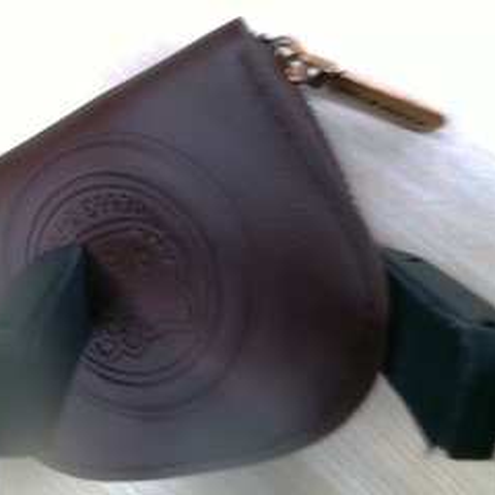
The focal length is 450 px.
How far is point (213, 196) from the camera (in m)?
0.087
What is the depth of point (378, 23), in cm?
9.3
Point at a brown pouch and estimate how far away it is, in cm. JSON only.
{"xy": [182, 176], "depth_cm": 8.8}
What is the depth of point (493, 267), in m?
0.097
